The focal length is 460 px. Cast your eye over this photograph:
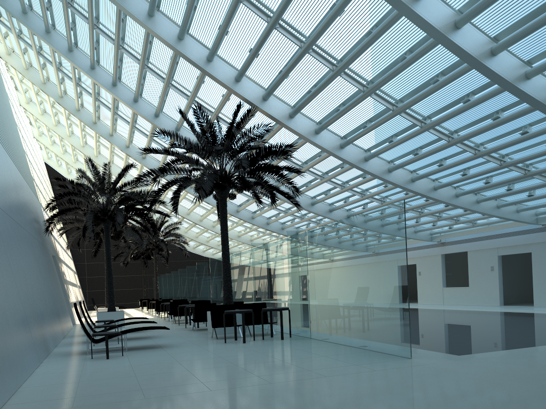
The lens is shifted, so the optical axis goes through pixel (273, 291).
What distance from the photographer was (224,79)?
13613mm

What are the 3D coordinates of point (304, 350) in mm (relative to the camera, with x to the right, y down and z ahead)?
(634, 1195, 9285)

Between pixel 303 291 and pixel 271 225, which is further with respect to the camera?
pixel 271 225

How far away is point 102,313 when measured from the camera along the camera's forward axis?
1774 cm

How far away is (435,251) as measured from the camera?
80.3 feet

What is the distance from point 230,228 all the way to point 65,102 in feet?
39.6

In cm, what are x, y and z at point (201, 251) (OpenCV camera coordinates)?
(-674, -372, 4402)

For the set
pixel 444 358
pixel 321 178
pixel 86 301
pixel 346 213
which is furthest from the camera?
pixel 86 301

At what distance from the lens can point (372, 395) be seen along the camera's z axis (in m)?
5.32

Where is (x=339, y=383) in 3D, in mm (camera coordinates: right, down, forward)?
(873, 1205, 6066)

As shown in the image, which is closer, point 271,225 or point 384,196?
point 384,196

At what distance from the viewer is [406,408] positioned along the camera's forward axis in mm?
4698

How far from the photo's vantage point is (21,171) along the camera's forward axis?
54.6 ft

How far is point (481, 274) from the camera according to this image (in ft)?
71.0

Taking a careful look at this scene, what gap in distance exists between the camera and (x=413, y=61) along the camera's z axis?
1013 cm

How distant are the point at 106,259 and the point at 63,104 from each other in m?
10.2

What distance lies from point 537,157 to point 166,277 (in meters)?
24.9

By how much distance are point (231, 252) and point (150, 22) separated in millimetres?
7383

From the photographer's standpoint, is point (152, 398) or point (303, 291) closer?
point (152, 398)

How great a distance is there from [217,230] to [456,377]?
27322 millimetres

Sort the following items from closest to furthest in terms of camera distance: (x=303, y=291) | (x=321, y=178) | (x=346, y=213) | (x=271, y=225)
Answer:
(x=303, y=291) < (x=321, y=178) < (x=346, y=213) < (x=271, y=225)

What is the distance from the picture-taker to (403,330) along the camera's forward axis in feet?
25.8

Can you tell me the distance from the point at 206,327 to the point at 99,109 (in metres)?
13.4
